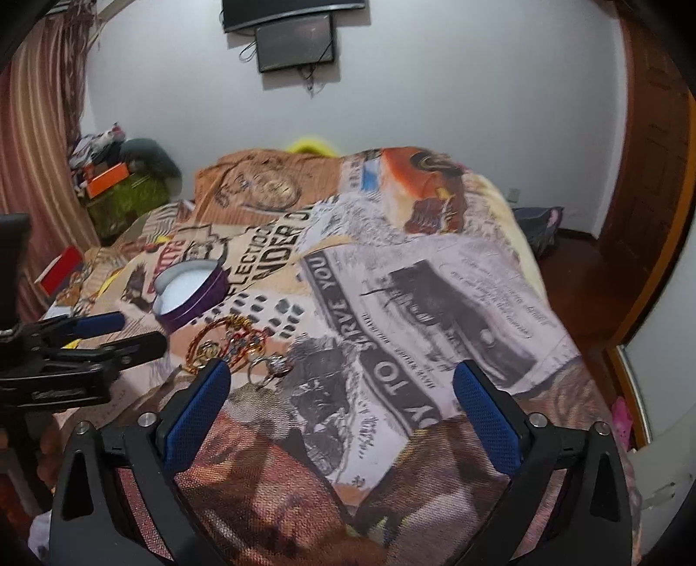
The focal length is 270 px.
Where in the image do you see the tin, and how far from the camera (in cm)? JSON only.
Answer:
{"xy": [192, 292], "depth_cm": 27.2}

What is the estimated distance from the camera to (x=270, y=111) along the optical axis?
119.0 centimetres

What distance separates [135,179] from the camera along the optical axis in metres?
1.186

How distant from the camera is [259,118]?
122.0 centimetres

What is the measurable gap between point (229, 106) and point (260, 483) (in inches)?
65.01

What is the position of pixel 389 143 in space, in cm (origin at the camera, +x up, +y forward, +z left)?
(76.6, 126.7, -26.8)

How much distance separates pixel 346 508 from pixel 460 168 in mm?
723

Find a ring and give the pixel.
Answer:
(270,368)

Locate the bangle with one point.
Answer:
(226,342)

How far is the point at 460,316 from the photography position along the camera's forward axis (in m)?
0.221

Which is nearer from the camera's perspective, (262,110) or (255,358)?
(255,358)

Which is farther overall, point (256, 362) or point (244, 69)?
point (244, 69)

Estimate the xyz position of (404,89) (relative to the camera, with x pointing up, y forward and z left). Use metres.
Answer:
(0.998, 1.052, -0.330)

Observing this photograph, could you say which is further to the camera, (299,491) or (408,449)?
(408,449)

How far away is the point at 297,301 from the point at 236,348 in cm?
6.8

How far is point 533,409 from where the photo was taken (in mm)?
138

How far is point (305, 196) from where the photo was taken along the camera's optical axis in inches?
24.93

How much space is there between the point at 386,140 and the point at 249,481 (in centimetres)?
147.6

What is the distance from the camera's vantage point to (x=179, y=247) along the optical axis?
0.384m

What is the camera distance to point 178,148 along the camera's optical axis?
132.9cm
